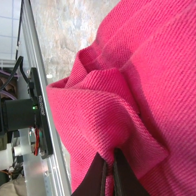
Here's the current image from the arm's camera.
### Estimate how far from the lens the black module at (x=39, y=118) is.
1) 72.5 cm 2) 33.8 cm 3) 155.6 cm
2)

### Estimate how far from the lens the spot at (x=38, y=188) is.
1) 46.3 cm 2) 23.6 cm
1)

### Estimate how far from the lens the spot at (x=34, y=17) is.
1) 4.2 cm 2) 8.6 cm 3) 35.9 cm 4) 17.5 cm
3)

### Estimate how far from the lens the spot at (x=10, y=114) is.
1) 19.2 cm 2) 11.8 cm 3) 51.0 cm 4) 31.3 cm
4)

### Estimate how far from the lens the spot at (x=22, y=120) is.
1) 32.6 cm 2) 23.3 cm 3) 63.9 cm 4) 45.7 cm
1)

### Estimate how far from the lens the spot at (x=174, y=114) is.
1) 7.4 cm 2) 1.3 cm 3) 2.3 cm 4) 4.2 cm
1)

